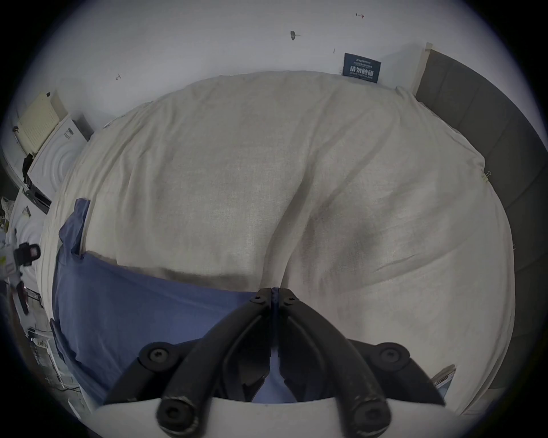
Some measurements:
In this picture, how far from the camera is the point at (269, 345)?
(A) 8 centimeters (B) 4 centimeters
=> A
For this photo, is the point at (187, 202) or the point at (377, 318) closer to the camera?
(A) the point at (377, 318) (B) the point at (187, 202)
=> A
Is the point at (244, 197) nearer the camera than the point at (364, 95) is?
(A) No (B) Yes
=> B
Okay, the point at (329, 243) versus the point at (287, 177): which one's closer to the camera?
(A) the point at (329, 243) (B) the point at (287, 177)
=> A
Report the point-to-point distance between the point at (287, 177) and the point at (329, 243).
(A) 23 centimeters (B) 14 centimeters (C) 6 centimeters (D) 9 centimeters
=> D
